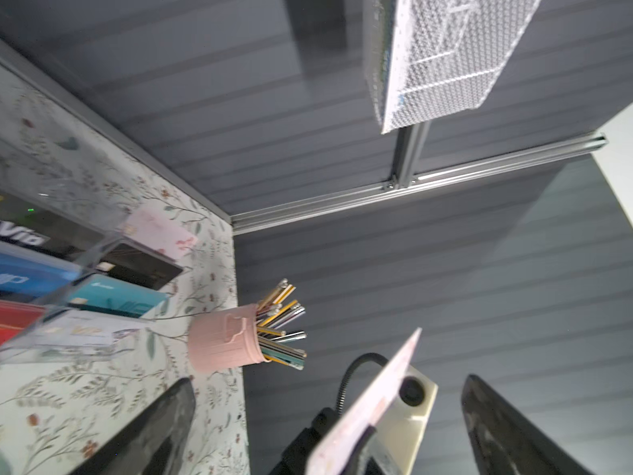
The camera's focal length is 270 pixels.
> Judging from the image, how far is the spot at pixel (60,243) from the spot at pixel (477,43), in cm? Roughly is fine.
36 centimetres.
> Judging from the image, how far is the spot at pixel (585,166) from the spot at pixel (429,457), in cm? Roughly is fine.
74 centimetres.
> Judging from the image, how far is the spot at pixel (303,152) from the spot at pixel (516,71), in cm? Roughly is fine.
37 centimetres.
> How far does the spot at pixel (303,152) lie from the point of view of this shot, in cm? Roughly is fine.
53 centimetres.
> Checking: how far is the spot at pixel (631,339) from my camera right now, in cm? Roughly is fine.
53 centimetres.
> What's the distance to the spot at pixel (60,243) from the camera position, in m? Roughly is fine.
0.21 metres.
